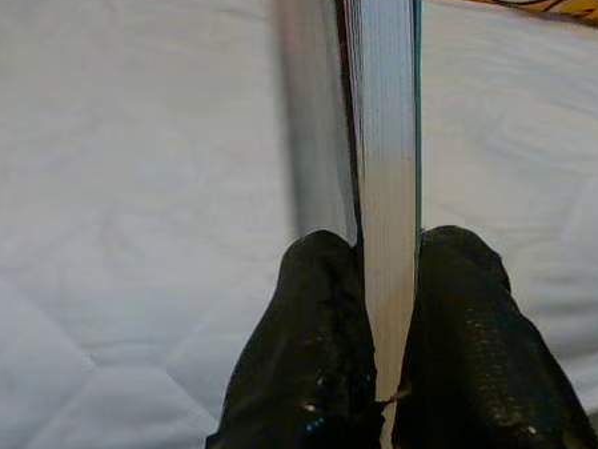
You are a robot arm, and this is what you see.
Which is nearer to us in this shot, pixel [299, 333] or pixel [107, 191]? Answer in a sentence. It looks like pixel [299, 333] is nearer.
As seen in the photo, which lies farther from the camera: pixel [208, 393] or the book near [381, 57]? Tell me briefly. Pixel [208, 393], I'd say.
How far apart, point to point, are the book near [381, 57] and pixel [153, 311], in millimetres? Tell me briefly. Approximately 310 mm.
